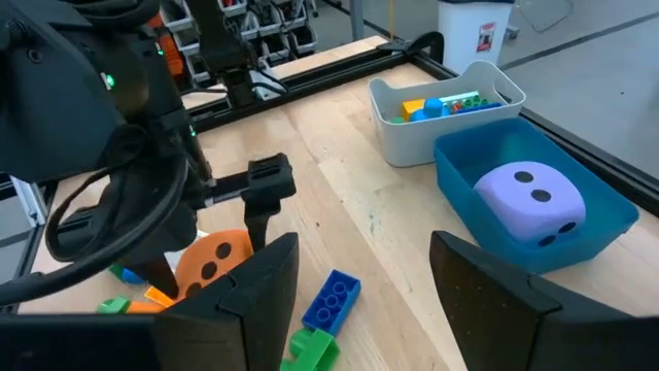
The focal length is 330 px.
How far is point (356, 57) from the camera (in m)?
0.737
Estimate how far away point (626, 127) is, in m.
1.708
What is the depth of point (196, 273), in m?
0.308
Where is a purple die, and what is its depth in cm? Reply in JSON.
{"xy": [533, 199], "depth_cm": 30.8}
